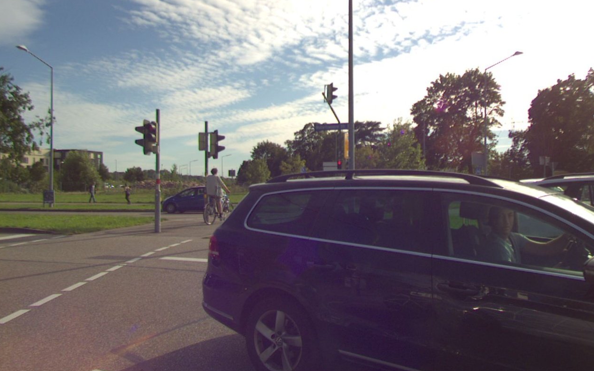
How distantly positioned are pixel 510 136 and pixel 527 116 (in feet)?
14.3

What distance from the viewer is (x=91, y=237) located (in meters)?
13.4

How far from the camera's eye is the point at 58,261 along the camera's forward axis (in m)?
9.21

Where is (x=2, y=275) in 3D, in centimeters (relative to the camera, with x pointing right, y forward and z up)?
(-479, 806, -142)

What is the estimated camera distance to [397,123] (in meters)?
38.6

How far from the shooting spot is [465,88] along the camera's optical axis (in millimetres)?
71393

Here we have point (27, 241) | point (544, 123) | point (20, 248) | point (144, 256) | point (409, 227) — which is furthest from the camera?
point (544, 123)

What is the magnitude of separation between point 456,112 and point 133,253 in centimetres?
6741

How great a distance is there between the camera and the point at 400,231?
3.99m

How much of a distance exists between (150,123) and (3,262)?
5.44 m

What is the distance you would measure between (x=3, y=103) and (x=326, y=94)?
24714mm

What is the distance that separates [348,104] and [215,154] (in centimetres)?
539

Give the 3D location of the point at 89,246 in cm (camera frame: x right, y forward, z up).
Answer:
(-485, 1144, -139)

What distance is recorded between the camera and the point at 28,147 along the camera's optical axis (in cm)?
3609

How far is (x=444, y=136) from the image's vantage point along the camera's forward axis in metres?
72.7

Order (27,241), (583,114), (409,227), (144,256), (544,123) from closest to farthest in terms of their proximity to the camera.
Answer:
(409,227) < (144,256) < (27,241) < (583,114) < (544,123)

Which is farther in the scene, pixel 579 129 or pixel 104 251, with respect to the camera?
pixel 579 129

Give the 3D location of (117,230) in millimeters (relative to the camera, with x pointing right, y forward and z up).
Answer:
(-5637, 15300, -1369)

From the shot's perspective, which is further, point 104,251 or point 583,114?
point 583,114

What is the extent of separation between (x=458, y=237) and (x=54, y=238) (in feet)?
40.3

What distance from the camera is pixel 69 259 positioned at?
9.49 meters

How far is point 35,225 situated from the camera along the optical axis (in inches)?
617

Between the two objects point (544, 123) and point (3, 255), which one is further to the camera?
point (544, 123)
